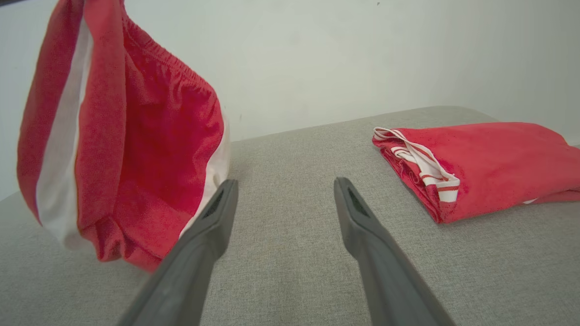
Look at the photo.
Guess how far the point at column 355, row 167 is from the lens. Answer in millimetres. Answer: 312mm
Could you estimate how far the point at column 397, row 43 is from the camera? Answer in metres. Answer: 0.586m
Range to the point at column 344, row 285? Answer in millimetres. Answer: 185mm
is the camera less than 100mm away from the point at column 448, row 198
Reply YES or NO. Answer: NO
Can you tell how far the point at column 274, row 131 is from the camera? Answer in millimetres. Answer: 690mm
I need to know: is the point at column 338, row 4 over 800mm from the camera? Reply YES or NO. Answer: NO
